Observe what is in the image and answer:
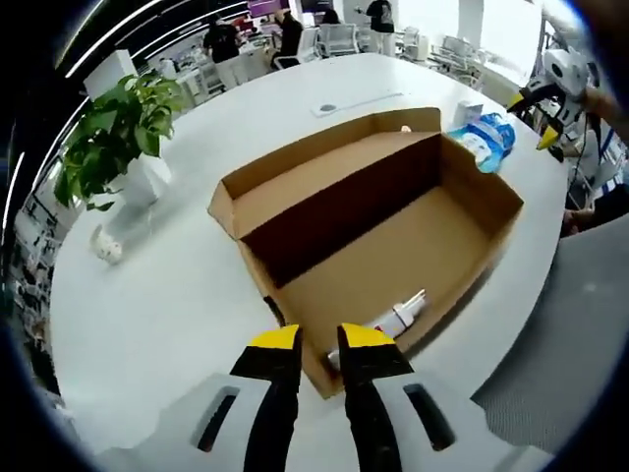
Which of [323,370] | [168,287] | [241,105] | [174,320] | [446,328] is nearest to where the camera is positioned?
[323,370]

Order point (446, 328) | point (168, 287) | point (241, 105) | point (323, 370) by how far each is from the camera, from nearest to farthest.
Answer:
point (323, 370)
point (446, 328)
point (168, 287)
point (241, 105)

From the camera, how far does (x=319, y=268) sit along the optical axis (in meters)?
0.248

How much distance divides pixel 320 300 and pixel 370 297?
0.184 ft

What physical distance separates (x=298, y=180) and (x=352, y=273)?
0.132 m

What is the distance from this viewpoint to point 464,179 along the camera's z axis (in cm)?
23.4

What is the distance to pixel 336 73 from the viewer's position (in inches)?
24.28

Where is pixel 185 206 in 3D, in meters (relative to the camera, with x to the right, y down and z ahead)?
(-0.267, -0.054, 0.342)

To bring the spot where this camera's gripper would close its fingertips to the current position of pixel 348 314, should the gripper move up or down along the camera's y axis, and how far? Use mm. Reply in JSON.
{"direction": "down", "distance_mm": 38}

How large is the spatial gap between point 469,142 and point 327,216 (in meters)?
0.327

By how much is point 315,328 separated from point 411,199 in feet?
0.724

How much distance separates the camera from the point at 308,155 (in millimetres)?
326

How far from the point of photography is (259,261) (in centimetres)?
20.5

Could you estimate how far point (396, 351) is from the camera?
0.250ft

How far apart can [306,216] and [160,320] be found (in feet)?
0.922

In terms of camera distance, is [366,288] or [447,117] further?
[447,117]

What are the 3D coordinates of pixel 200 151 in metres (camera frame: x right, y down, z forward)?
(-0.314, -0.213, 0.440)

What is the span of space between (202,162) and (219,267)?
0.291m

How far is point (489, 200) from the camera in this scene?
20.9 cm

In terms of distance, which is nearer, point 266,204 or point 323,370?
point 323,370

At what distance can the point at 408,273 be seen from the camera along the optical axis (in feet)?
0.761

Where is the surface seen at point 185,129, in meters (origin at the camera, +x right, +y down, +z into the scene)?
(-0.494, -0.381, 0.562)

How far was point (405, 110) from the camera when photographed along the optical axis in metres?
0.271

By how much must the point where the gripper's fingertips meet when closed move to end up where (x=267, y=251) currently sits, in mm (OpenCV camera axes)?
(-52, -33, 84)

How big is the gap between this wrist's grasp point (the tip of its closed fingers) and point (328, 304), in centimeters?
10.6

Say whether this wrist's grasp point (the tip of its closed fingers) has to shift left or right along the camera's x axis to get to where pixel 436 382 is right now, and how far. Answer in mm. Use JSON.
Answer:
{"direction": "right", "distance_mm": 43}
